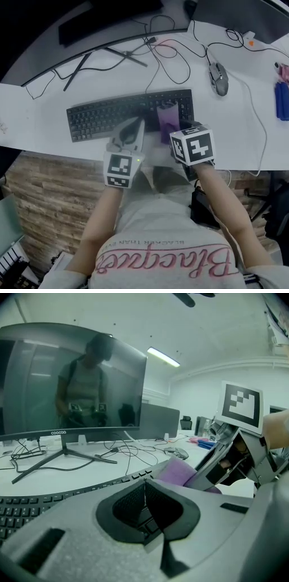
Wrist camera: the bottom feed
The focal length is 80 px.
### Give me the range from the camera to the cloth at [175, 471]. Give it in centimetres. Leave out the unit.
14.3

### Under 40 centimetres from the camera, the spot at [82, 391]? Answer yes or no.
yes

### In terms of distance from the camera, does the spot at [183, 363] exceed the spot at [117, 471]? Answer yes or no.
yes

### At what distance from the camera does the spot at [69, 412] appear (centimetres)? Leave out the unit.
19.3

